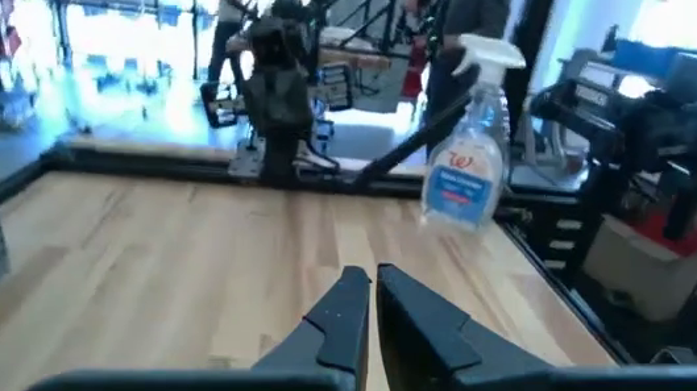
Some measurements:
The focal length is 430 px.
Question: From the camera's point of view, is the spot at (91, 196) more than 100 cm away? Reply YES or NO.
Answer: NO

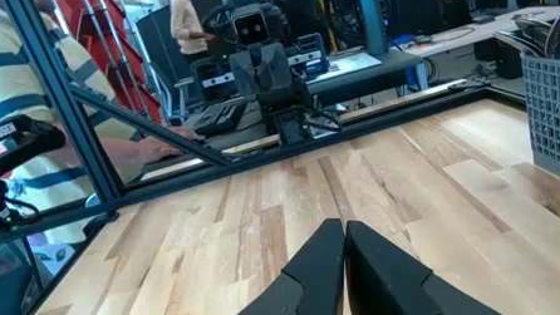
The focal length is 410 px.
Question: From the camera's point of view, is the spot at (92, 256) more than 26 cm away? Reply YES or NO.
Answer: YES

